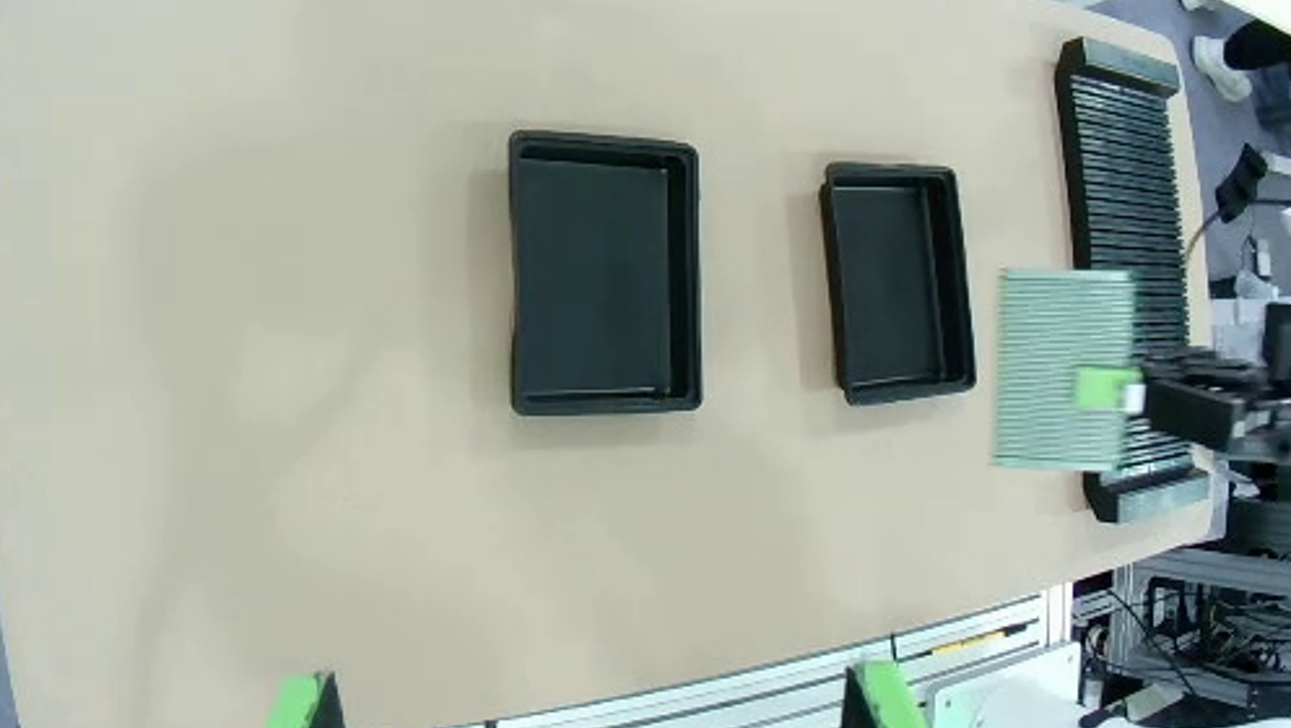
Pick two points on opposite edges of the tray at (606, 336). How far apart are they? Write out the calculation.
Real size ≈ 12.9 cm
Edges: (516, 274), (698, 272)
Apparent size = √((698 − 516)² + (274 − 272)²) = 182 px
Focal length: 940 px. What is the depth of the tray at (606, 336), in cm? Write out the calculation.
Depth = focal length × real size / apparent size = 940 × 12.9 / 182 = 66.6 cm
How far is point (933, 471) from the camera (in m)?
0.776
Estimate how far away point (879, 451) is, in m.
0.753
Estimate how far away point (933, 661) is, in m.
0.952
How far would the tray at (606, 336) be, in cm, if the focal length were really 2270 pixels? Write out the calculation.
Depth = focal length × real size / apparent size = 2270 × 12.9 / 182 = 160.9 cm
